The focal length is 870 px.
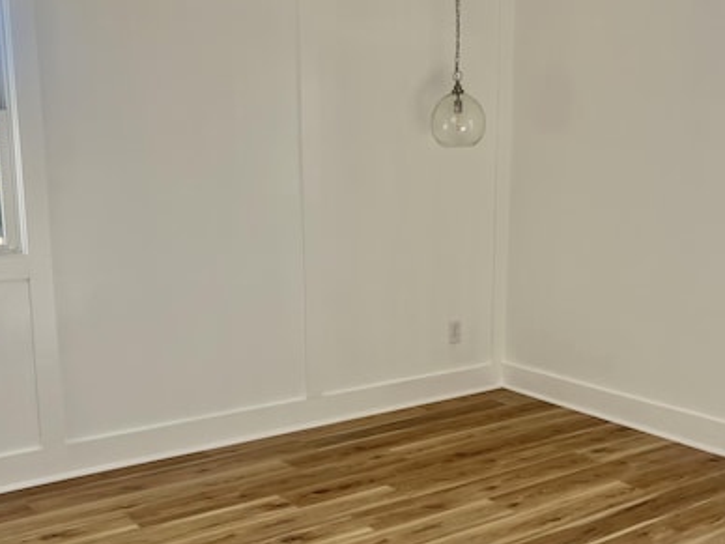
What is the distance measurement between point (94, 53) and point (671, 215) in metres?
2.74

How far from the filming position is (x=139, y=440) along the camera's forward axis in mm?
4004

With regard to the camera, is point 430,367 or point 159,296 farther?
point 430,367

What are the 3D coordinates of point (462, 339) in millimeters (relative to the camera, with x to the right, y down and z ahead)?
(584, 394, 5038)

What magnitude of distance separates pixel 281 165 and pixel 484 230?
137cm

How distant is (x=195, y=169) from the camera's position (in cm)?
404

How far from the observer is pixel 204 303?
13.6ft

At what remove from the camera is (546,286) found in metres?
4.91

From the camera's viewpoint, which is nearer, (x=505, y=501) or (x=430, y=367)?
(x=505, y=501)

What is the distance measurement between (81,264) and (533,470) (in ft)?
7.16

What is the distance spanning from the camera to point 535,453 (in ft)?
13.3

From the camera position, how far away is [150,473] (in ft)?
12.7

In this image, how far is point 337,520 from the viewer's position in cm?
333

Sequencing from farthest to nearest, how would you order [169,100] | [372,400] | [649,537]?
[372,400], [169,100], [649,537]

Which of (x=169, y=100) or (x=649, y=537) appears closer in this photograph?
(x=649, y=537)

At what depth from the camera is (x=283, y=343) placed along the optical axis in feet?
14.4

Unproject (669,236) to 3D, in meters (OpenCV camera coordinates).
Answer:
(1.50, -0.17, 4.20)

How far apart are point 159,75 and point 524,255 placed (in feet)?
7.47

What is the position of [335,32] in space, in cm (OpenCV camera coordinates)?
(-13, -118, 438)

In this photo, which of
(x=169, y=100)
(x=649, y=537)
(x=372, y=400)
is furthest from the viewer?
(x=372, y=400)

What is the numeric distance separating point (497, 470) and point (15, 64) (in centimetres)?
264

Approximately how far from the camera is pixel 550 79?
4.78m

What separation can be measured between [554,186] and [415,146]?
2.63ft
